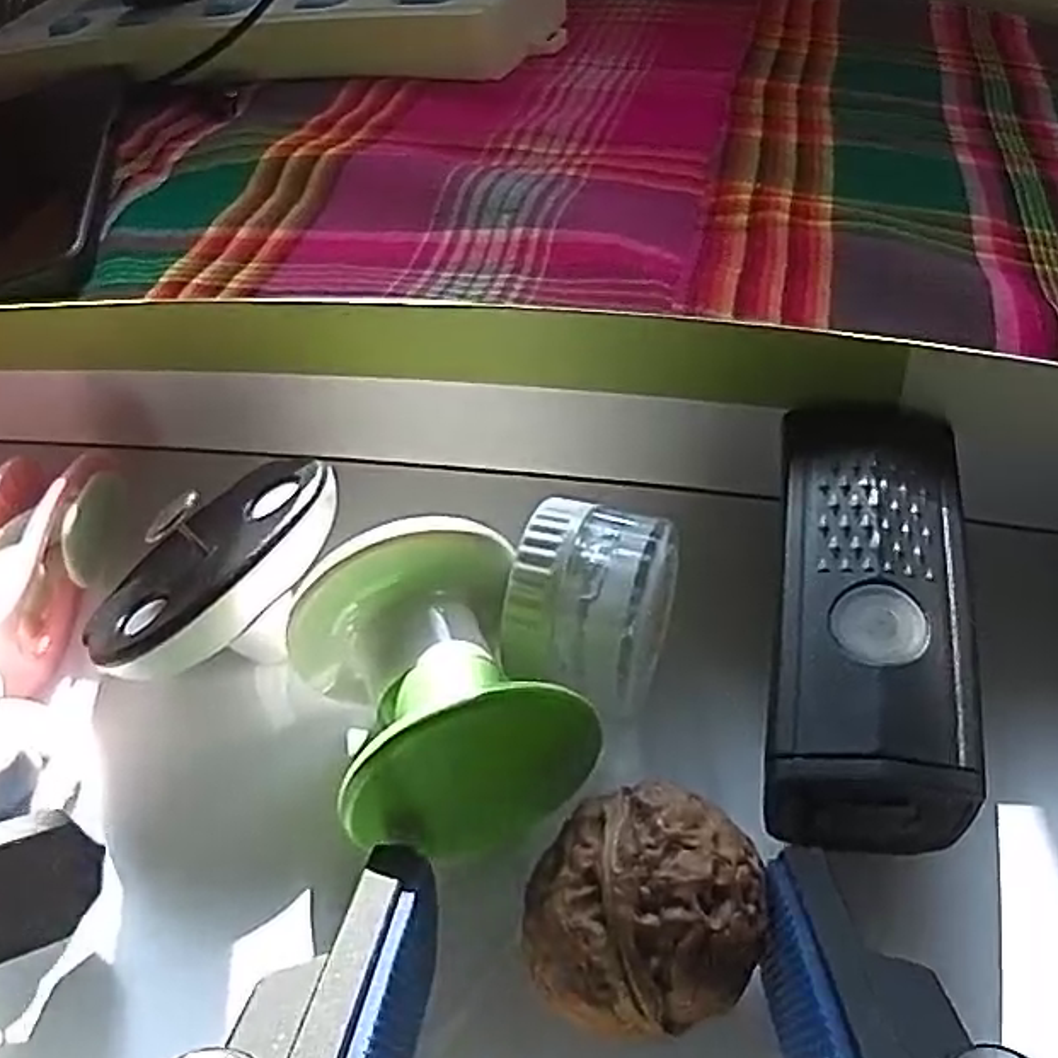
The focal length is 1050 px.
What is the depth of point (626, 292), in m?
0.22
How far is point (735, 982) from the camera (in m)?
0.11
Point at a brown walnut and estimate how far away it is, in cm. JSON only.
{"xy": [644, 931], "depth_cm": 10.6}
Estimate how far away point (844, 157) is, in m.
0.27
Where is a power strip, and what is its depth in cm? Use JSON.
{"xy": [285, 28], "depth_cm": 30.7}
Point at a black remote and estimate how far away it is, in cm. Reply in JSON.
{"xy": [871, 631], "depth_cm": 12.8}
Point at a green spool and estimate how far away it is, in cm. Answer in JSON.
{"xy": [460, 704], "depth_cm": 11.4}
